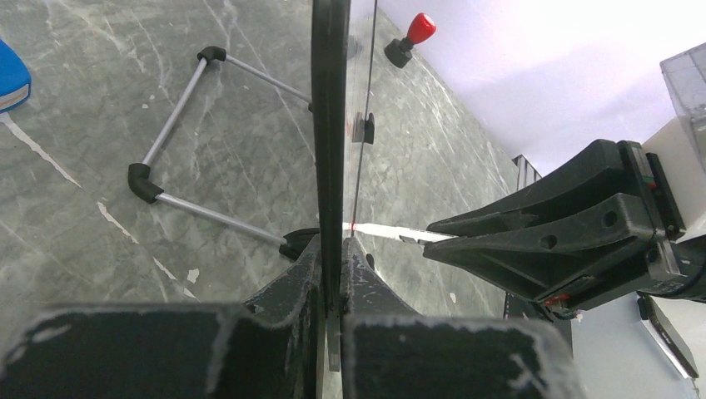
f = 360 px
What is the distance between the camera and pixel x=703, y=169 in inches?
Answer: Judging by eye, pixel x=703, y=169 is 6.1 inches from the camera.
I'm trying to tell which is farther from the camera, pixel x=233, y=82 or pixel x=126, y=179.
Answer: Checking pixel x=233, y=82 against pixel x=126, y=179, the farther from the camera turns out to be pixel x=233, y=82.
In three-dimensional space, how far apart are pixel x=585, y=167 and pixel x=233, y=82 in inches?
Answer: A straight line from pixel x=585, y=167 to pixel x=233, y=82 would be 10.5 inches long.
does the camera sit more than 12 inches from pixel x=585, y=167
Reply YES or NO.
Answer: NO
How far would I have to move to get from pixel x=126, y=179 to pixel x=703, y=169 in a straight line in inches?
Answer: A string stretched from pixel x=126, y=179 to pixel x=703, y=169 would measure 11.4 inches.
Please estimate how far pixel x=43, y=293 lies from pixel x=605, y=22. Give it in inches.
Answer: Going straight from pixel x=43, y=293 to pixel x=605, y=22 covers 29.9 inches.
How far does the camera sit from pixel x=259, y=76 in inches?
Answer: The range from the camera to pixel x=259, y=76 is 12.9 inches.
